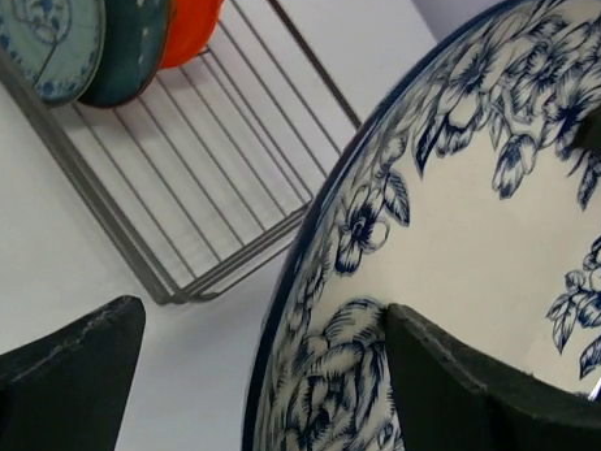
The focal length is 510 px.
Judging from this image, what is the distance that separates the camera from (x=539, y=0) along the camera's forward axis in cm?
14.3

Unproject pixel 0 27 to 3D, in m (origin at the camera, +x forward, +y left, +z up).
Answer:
(0.409, 0.242, 0.159)

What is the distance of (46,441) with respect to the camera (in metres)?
0.088

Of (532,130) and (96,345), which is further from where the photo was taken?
(532,130)

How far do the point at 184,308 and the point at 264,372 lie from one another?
0.347m

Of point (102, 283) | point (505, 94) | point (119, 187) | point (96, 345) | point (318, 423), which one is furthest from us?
point (119, 187)

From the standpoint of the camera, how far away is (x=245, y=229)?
51.1 cm

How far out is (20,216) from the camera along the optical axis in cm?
39.9

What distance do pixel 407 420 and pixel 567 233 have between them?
12.8cm

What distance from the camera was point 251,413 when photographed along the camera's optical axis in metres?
0.116

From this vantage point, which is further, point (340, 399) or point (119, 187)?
point (119, 187)

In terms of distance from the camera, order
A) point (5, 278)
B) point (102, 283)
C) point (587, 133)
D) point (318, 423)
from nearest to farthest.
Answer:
point (318, 423)
point (587, 133)
point (5, 278)
point (102, 283)

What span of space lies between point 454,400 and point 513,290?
120mm

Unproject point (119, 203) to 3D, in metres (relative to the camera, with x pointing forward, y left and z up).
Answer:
(0.447, 0.160, 0.019)

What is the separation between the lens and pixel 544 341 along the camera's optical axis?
21.1 centimetres

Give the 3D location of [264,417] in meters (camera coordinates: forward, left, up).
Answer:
(0.120, 0.009, -0.046)

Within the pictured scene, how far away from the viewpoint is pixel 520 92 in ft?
0.538

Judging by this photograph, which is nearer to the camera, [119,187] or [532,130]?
[532,130]

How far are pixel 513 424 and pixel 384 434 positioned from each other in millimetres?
96

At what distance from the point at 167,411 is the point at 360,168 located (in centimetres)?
34.9

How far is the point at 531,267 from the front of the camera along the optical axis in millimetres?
199

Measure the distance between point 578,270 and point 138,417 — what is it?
0.330 metres

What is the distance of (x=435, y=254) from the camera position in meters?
0.161
